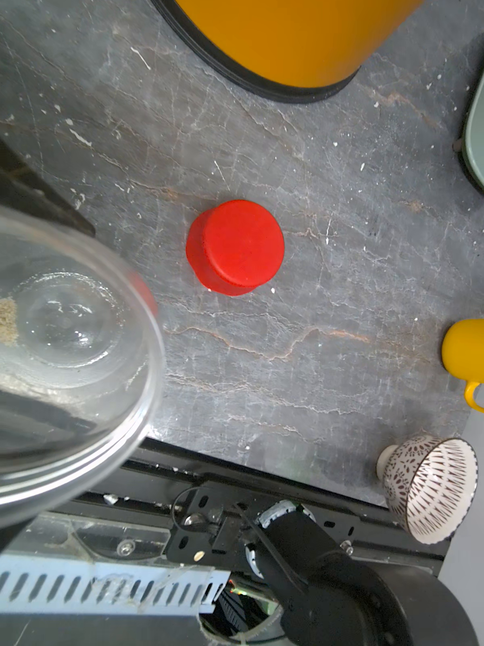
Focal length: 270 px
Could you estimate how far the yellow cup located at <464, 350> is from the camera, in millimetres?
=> 331 mm.
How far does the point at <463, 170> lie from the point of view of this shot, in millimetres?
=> 366 mm.
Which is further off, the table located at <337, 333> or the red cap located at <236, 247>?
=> The table.
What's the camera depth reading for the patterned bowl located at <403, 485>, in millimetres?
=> 256 mm.
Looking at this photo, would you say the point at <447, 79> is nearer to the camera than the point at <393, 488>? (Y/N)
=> N.
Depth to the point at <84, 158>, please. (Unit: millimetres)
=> 191 mm.
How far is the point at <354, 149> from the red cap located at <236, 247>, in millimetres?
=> 185 mm.
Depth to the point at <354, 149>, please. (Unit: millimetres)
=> 291 mm.
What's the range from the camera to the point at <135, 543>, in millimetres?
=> 201 mm.
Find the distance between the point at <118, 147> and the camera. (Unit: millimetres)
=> 200 mm.
